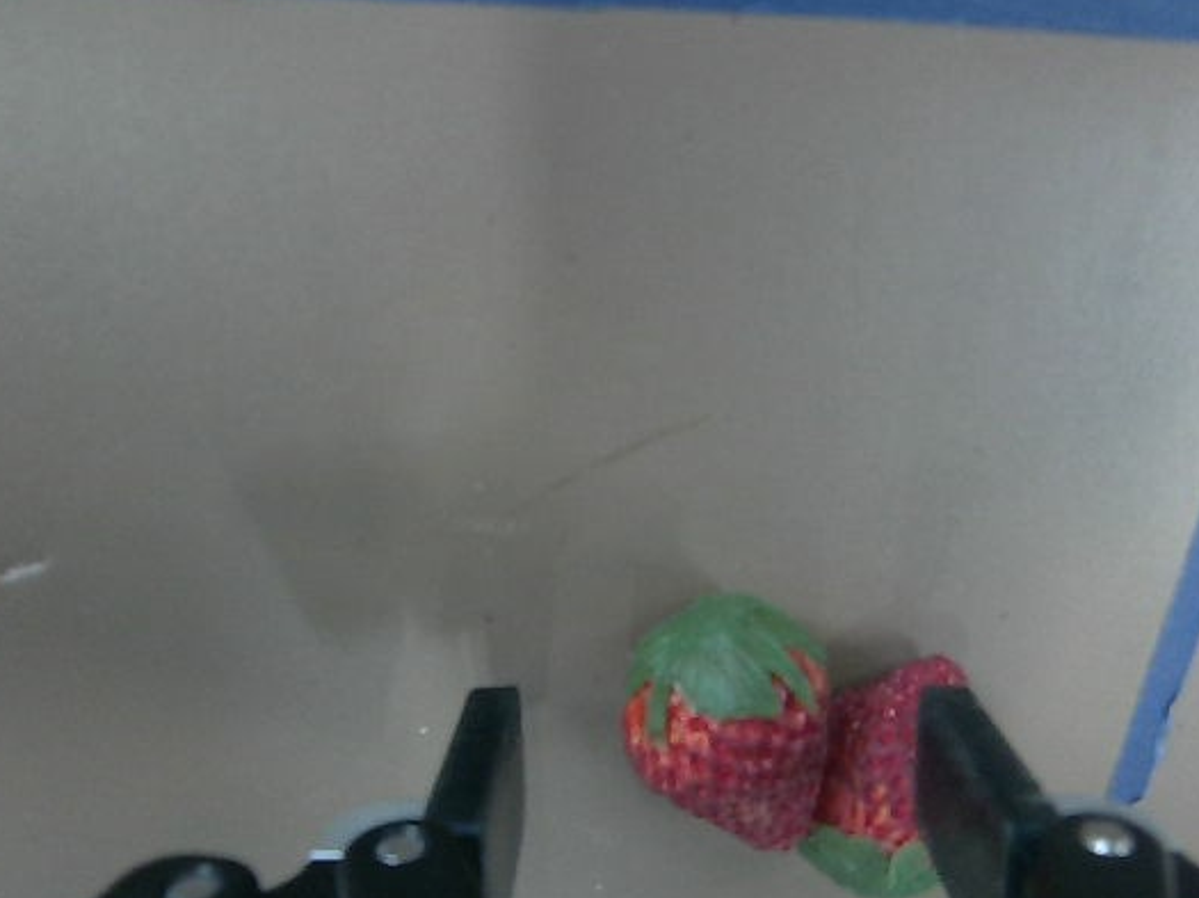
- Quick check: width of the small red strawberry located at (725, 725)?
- Approximately 1.1in.
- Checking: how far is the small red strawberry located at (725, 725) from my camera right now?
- Estimated at 5.7in.
